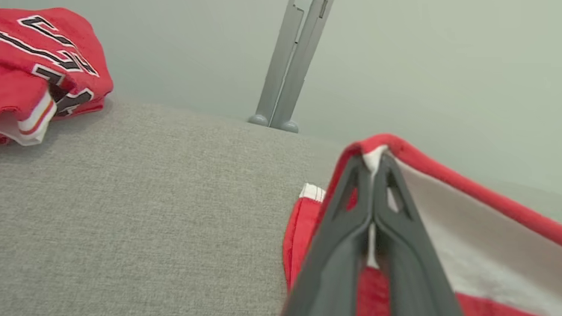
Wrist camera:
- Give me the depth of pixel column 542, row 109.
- 0.81 metres
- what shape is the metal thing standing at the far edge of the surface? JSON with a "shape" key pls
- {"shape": "long, narrow and straight"}
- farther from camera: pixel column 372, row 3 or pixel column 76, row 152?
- pixel column 372, row 3
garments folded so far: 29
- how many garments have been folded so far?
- 29 garments
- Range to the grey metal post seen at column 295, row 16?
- 0.68 metres
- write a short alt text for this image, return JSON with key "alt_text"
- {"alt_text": "Gripper holding a piece of red and white fabric over a grey surface, with another bundle of fabric to the left"}
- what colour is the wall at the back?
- The wall is a pale greenish grey.
